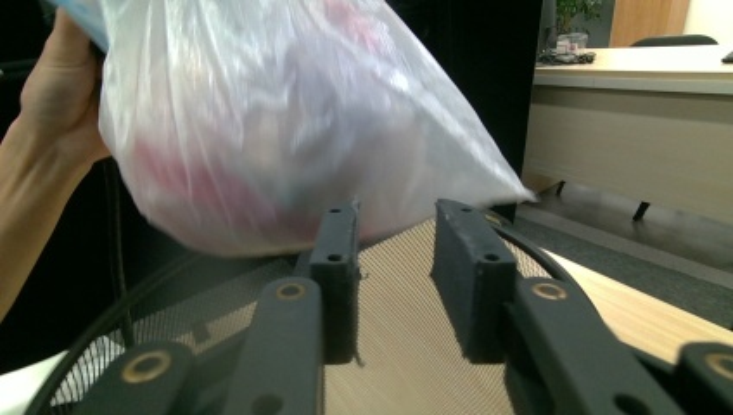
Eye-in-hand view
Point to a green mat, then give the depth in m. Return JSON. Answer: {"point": null, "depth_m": null}
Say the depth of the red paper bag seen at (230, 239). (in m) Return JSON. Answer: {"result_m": null}
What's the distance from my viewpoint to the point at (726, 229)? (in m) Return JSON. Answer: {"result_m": 1.61}
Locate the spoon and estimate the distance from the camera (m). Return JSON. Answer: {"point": null, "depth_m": null}
